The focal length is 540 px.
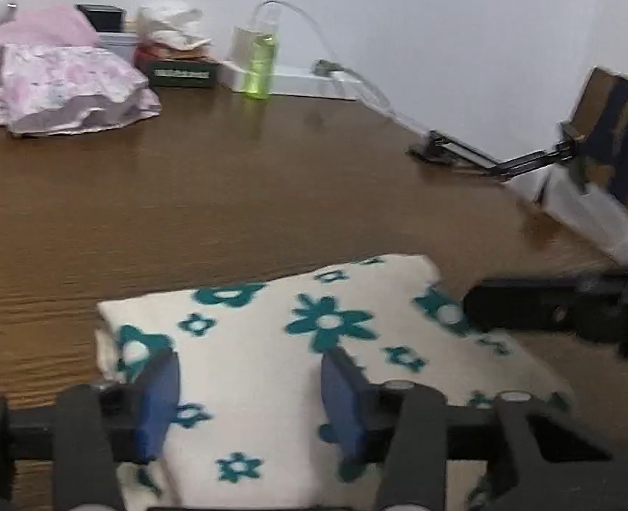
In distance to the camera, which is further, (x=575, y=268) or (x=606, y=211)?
(x=606, y=211)

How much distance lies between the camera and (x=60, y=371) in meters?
0.209

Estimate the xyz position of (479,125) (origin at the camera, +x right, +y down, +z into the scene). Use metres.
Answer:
(0.361, -0.275, 1.089)

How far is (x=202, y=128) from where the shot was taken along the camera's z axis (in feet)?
1.733

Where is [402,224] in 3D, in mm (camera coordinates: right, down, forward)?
(73, -25, 436)

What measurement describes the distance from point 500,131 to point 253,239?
95.1cm

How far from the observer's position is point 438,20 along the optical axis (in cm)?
90.1

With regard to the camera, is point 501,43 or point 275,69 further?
point 501,43

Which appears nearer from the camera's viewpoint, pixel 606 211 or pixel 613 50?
pixel 606 211

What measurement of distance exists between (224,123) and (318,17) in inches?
13.48

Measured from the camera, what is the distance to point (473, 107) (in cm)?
105.2

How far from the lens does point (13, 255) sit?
0.268 metres

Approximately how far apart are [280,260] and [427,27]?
2.410ft

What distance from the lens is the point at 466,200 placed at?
53.2 cm

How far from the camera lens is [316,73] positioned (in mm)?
766

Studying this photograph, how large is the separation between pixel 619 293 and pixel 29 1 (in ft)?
2.310

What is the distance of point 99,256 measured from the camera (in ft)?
0.962

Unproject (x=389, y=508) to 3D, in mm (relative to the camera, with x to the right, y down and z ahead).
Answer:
(11, 35, 67)

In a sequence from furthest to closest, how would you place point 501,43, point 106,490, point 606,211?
point 501,43 > point 606,211 > point 106,490

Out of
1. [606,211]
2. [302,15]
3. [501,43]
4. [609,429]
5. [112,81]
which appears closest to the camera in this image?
[609,429]

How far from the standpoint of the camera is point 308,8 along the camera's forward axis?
76.9cm

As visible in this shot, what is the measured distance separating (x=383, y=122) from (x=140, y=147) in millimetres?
394

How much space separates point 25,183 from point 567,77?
4.101 ft
